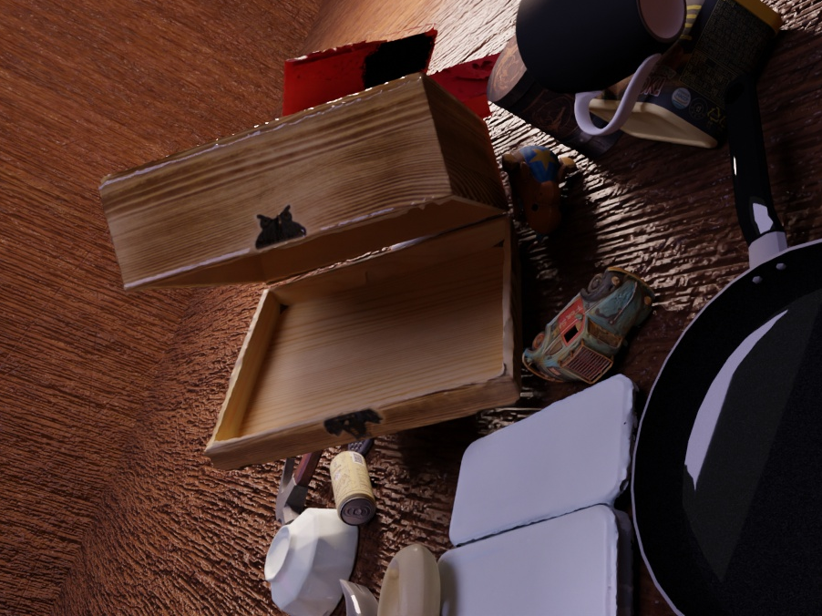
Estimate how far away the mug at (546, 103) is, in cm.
72.4
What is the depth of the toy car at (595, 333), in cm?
59.3
